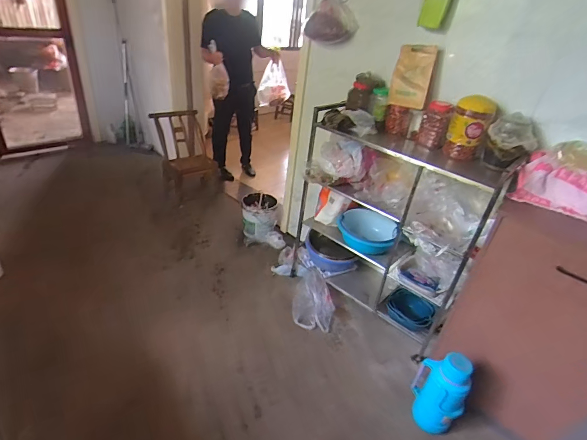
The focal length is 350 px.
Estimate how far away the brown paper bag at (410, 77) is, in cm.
159.8
